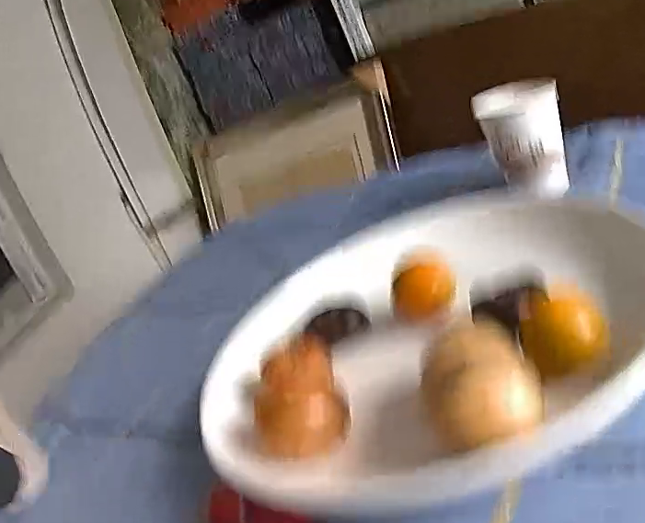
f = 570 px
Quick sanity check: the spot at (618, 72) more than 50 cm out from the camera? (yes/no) yes
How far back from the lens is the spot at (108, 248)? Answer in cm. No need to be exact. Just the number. 155
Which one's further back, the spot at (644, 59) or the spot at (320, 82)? spot at (320, 82)
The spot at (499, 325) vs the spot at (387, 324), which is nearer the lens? spot at (499, 325)
